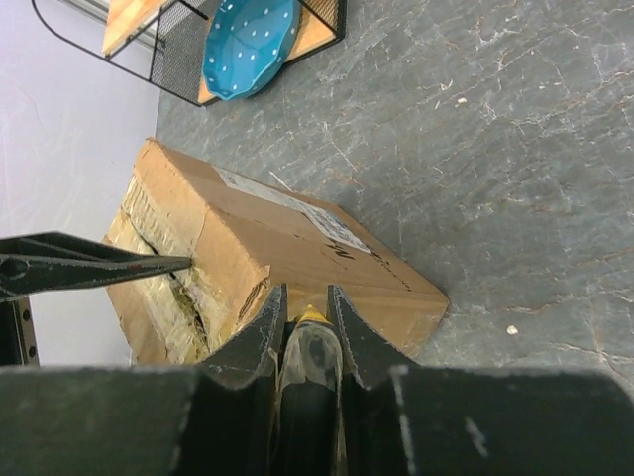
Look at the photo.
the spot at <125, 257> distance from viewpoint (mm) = 209
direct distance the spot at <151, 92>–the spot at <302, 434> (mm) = 913
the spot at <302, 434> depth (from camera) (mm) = 77
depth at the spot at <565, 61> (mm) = 299
